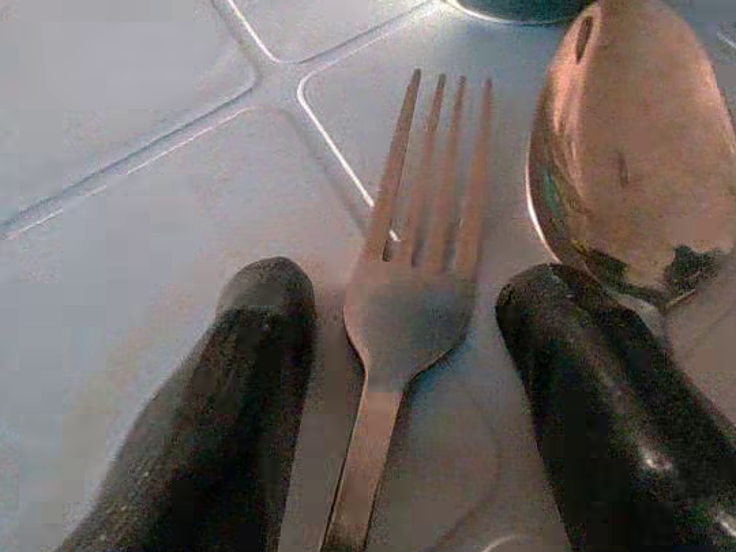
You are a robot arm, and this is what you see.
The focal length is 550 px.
i need the depth for the spoon at pixel column 635, row 141
=> Depth: 0.103 meters.
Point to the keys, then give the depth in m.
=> The camera can't see the keys from here.
